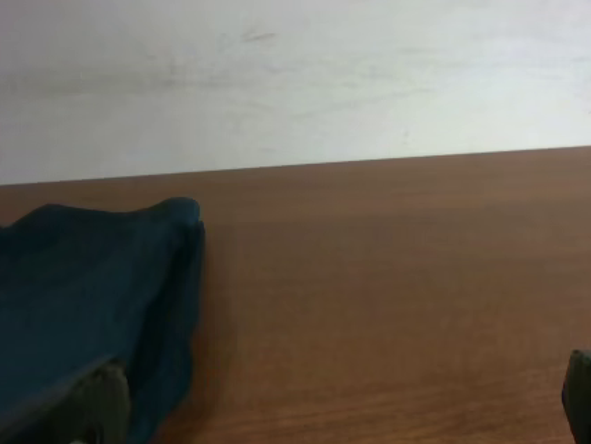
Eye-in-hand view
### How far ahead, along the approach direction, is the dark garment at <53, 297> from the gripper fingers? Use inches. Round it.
roughly 8 inches

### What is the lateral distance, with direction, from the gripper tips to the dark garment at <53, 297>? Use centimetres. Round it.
left 22 centimetres

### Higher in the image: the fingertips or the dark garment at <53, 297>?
the dark garment at <53, 297>

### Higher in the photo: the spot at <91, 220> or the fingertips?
the spot at <91, 220>

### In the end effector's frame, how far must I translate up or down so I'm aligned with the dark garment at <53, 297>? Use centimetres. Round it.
down 12 centimetres

